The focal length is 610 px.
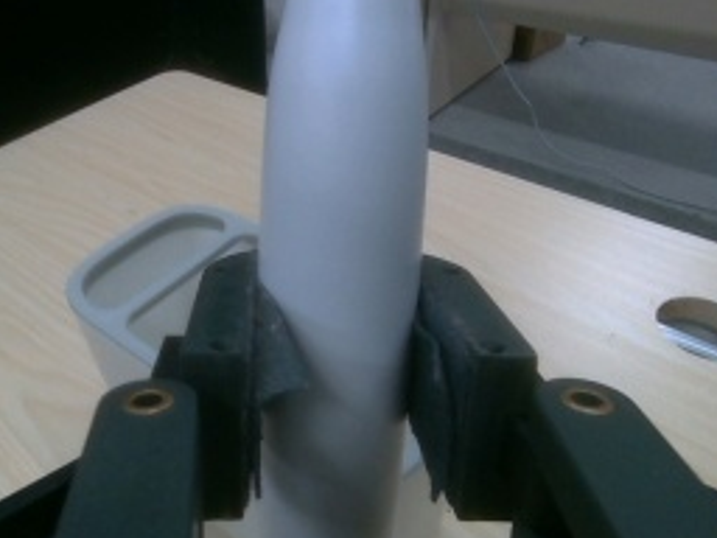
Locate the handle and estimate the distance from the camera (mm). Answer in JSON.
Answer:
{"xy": [340, 135], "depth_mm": 82}

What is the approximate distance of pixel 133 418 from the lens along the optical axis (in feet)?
0.205

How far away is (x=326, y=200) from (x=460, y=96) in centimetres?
213.5

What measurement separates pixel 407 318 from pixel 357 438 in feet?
0.063

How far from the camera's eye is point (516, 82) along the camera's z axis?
2183 millimetres

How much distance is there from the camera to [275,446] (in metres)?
0.092

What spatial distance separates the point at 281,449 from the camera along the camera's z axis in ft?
0.303

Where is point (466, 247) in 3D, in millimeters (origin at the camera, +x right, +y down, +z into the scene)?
(69, -14, 414)

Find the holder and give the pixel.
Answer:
(158, 267)

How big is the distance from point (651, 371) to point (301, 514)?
297 millimetres

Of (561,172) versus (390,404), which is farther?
(561,172)

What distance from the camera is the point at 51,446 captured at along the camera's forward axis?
29.1cm

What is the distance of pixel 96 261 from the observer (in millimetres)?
228

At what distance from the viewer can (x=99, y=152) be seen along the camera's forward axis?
49.6 cm

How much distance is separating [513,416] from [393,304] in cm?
2.3

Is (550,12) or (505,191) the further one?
(550,12)

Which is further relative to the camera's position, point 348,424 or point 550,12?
point 550,12

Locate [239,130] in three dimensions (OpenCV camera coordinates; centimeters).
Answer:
(-10.5, -12.2, 52.5)

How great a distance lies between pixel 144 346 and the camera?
0.639ft
